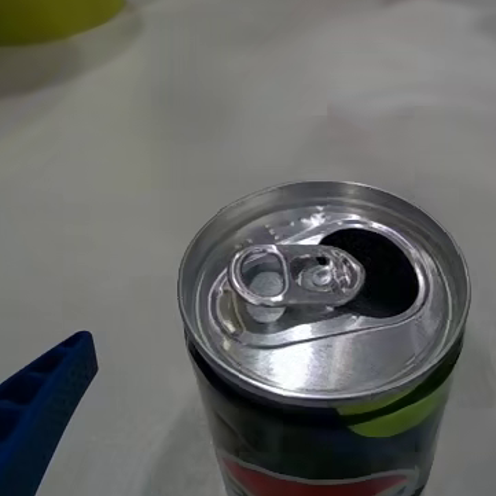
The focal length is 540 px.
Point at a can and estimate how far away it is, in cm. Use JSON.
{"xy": [324, 357], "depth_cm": 8.7}
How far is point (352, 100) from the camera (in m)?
0.355
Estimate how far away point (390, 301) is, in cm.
9.6
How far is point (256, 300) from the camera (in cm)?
9.5
